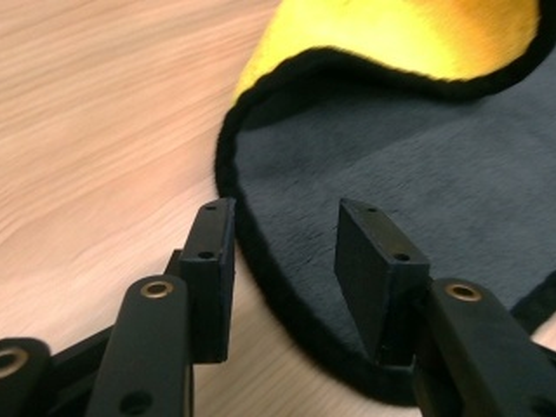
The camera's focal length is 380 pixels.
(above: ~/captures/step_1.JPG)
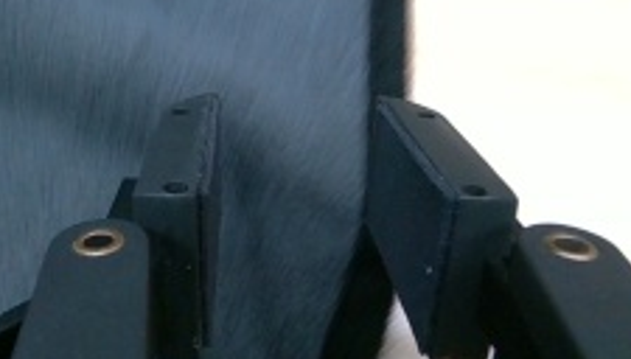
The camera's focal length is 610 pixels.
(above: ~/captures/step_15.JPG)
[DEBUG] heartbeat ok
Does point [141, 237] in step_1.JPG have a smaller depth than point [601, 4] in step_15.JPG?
yes
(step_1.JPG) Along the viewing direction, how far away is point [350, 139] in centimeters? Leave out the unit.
16.8
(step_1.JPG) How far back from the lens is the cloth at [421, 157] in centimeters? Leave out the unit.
16.9
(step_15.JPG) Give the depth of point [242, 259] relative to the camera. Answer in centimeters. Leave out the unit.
11.6
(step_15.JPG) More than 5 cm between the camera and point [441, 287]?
yes
